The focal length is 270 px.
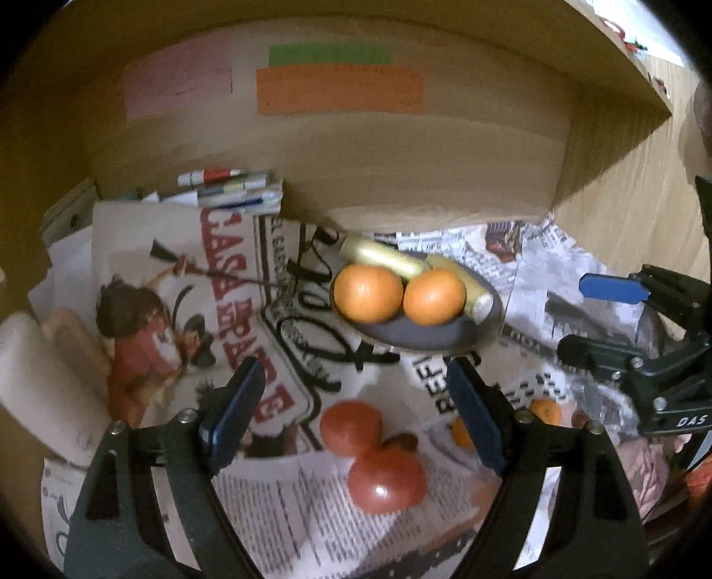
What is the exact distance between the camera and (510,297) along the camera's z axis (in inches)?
12.47

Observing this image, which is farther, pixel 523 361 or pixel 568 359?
pixel 523 361

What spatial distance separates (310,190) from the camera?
0.337 m

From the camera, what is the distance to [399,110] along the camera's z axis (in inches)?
11.52

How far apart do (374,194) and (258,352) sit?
0.251 meters

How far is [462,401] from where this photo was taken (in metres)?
0.094

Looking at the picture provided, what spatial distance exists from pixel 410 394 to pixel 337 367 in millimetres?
70

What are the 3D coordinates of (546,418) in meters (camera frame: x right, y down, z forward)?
(0.152, 0.104, 0.159)

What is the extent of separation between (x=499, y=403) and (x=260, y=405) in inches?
7.58

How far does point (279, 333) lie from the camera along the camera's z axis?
26.5 centimetres

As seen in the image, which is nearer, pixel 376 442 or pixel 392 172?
pixel 376 442

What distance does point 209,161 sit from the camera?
0.908ft

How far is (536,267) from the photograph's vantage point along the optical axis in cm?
38.5

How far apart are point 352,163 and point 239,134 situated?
5.83 inches

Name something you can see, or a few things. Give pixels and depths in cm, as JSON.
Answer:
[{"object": "crumpled printed newspaper", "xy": [285, 503], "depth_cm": 13.6}]

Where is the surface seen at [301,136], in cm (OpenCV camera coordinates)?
(-6.5, -18.1, 29.1)

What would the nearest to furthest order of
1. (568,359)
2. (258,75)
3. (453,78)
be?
(568,359), (258,75), (453,78)

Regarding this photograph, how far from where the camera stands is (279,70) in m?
0.231
